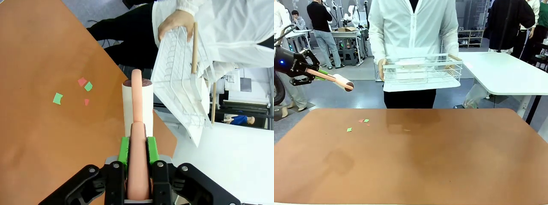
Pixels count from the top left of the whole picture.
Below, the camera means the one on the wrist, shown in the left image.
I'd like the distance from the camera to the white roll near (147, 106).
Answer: Maybe 0.175 metres.
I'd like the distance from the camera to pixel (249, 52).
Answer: Maybe 0.443 metres.
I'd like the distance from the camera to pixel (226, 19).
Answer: Maybe 0.421 metres.
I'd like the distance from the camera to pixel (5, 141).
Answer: Maybe 0.254 metres.
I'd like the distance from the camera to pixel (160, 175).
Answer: Maybe 0.092 metres.
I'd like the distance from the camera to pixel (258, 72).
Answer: Maybe 3.845 metres.
